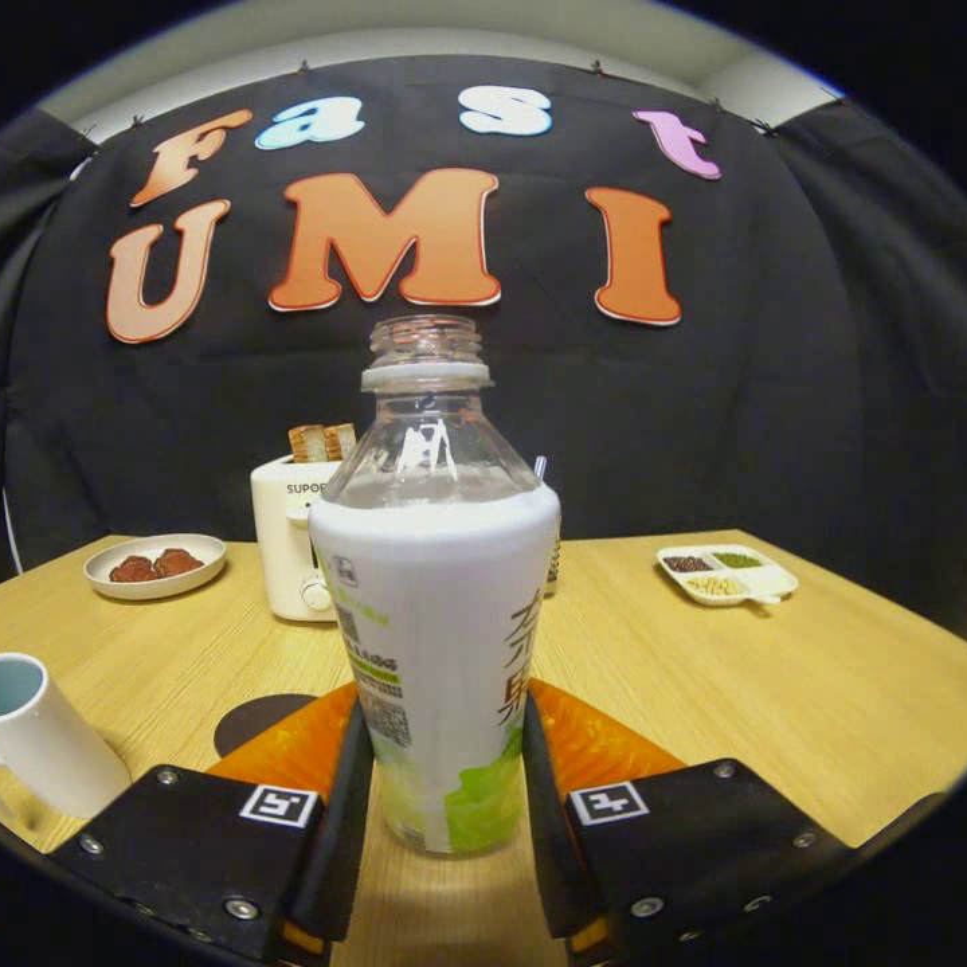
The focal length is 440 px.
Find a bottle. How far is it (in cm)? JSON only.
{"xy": [433, 512], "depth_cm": 8.1}
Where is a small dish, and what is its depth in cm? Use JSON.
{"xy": [206, 548], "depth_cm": 52.4}
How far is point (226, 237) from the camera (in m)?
0.529
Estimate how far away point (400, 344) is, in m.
0.094
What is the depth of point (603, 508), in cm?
63.3
